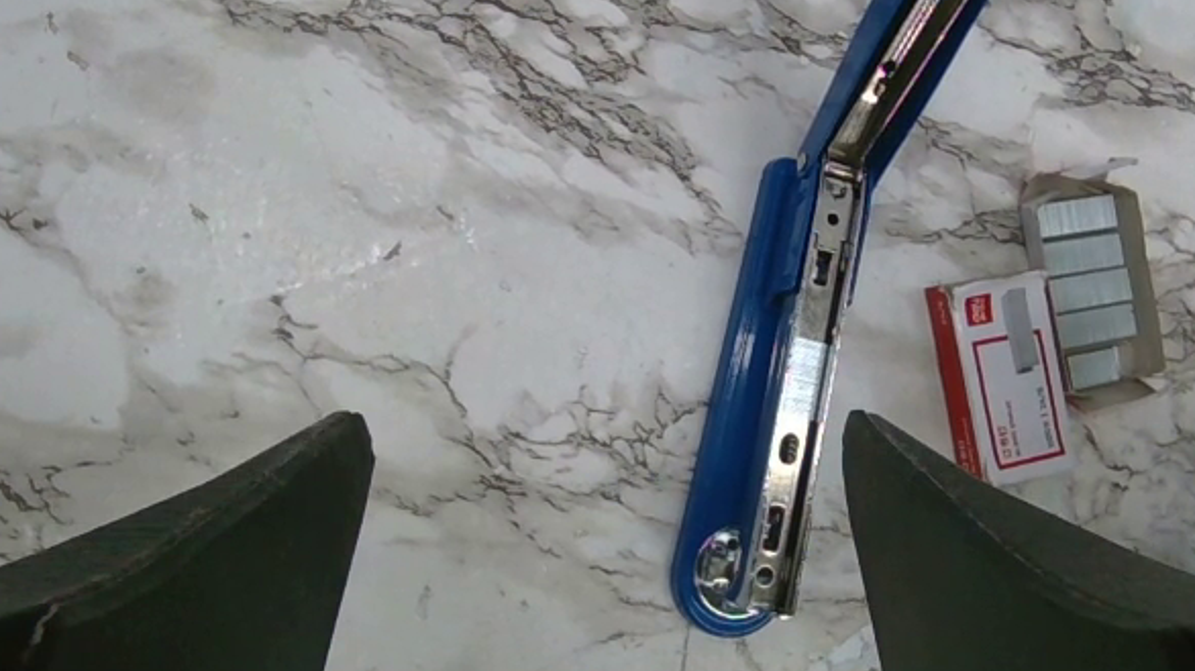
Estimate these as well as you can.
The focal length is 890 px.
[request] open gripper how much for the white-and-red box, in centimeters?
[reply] About 3.9 cm across.
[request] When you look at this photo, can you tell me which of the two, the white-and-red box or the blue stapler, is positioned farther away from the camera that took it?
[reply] The white-and-red box is more distant.
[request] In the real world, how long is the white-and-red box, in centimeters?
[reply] Probably 6.6 cm.
